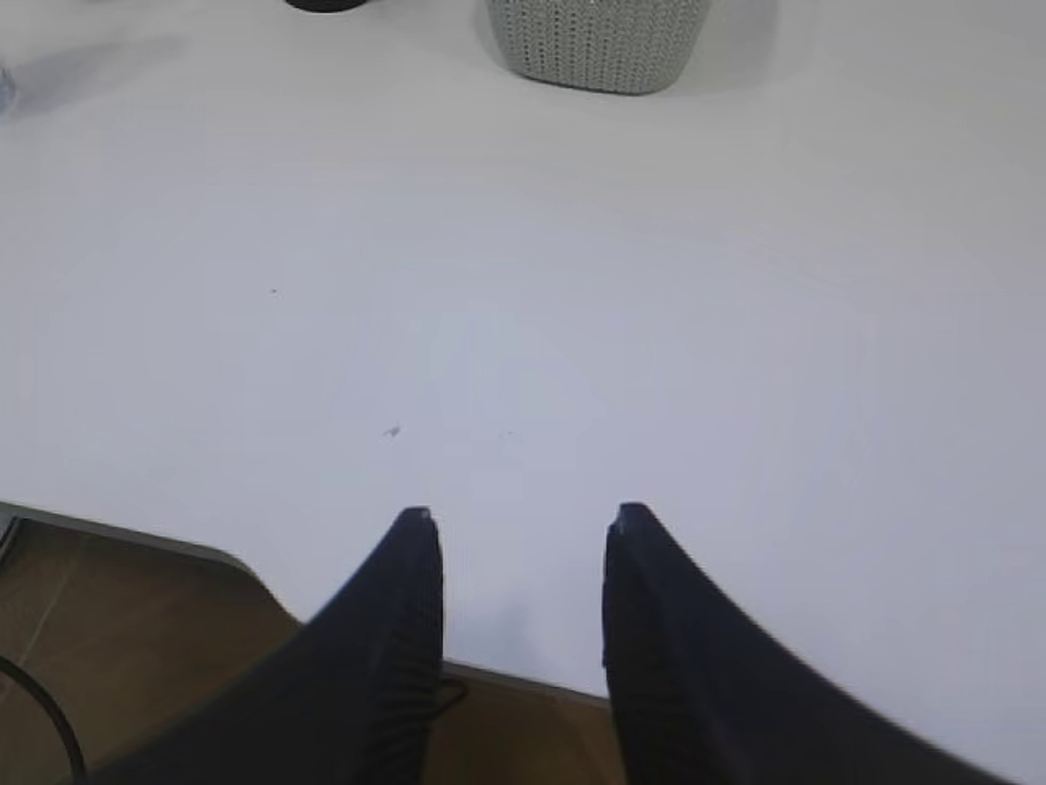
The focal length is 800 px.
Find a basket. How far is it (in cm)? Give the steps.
Location: (603, 40)
Endpoints: (497, 48), (693, 48)
Apparent span = 693 − 497 = 196 px
Physical span ≈ 12.9 cm
Distance from the camera = focal length × physical span ÷ apparent span = 800 × 12.9 ÷ 196 = 52.7 cm
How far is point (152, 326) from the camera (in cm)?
42.2
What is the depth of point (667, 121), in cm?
52.3
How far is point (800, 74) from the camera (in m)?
0.550
